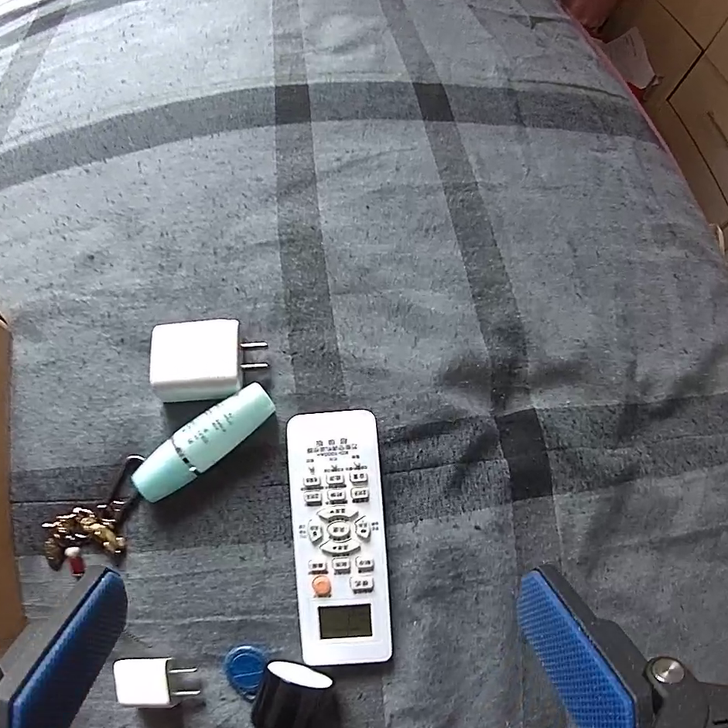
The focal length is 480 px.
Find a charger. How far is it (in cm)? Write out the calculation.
Pixel: (195, 358)
Opposite edges: (205, 320), (210, 398)
Apparent size = sqrt((210 - 205)^2 + (398 - 320)^2) = 78 px
True size: about 4.4 cm
Depth = focal length * true size / apparent size = 480 * 4.4 / 78 = 27.1 cm
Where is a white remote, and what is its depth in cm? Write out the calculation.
Pixel: (333, 449)
Opposite edges: (330, 412), (347, 663)
Apparent size = sqrt((347 - 330)^2 + (663 - 412)^2) = 252 px
True size: about 13.4 cm
Depth = focal length * true size / apparent size = 480 * 13.4 / 252 = 25.5 cm
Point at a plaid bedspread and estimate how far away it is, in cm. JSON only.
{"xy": [345, 135], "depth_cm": 30.8}
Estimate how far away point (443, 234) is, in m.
0.288
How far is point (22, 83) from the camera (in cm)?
33.1
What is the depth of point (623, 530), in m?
0.245
